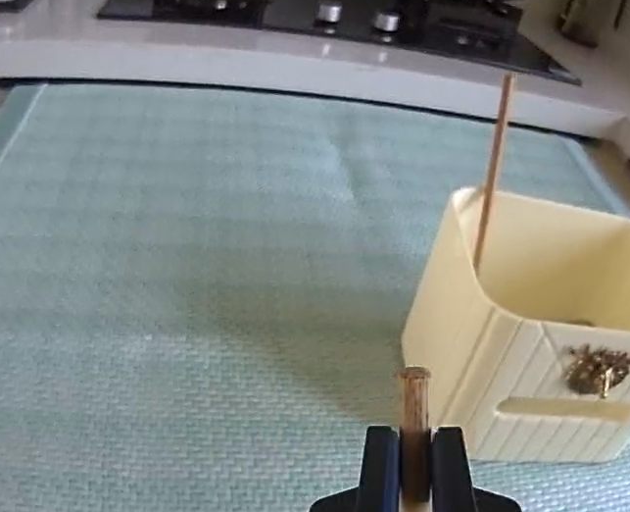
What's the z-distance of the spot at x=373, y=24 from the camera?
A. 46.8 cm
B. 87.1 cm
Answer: B.
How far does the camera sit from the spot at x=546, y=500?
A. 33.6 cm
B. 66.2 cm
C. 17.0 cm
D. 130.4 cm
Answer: A.
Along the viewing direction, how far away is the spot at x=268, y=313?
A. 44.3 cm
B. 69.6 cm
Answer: A.
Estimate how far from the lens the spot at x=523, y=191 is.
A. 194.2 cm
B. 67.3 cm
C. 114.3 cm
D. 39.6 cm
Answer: B.
